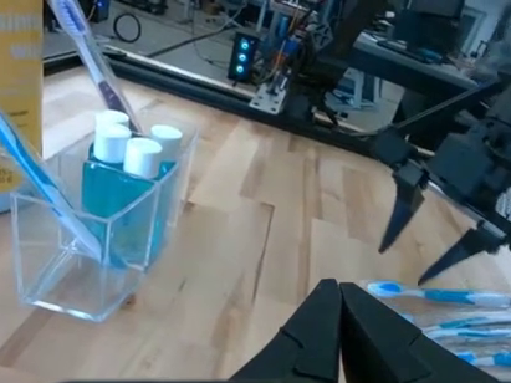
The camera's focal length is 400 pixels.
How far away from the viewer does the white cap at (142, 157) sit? Maybe 26.4 cm.
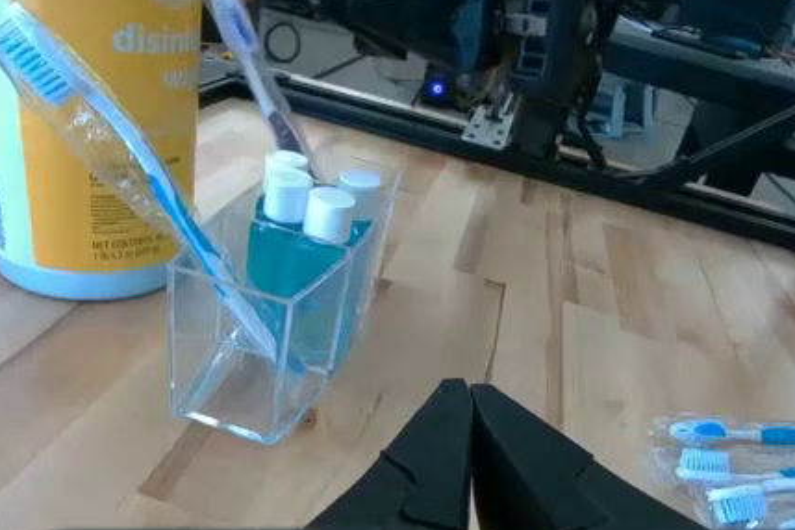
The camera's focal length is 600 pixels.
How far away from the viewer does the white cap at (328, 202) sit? Maybe 28.1 cm.
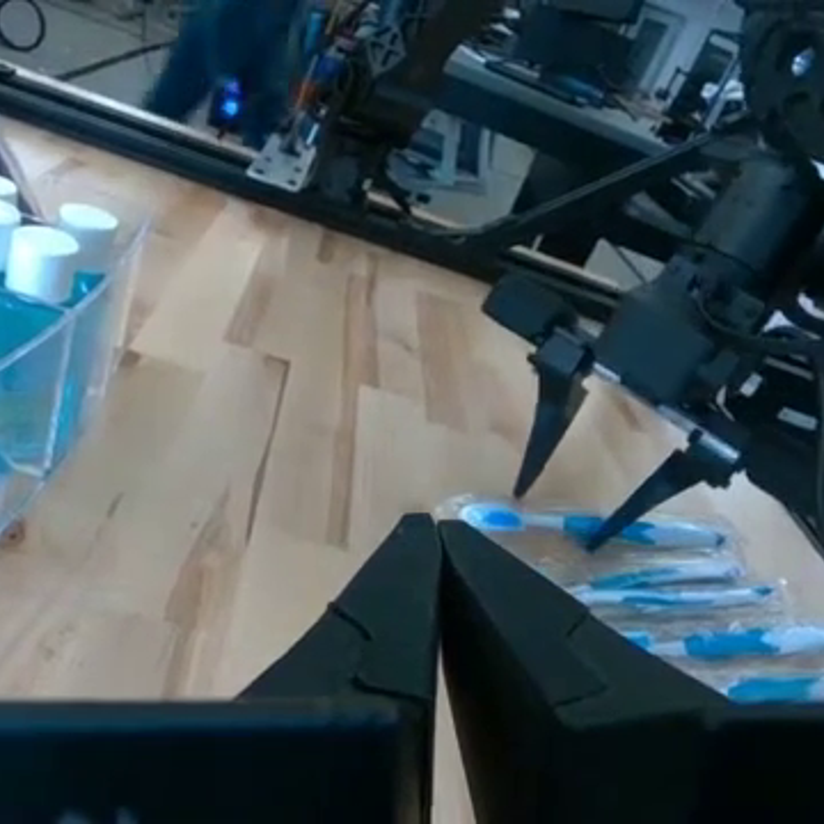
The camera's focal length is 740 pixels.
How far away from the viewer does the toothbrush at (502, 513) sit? Maybe 38.2 cm.
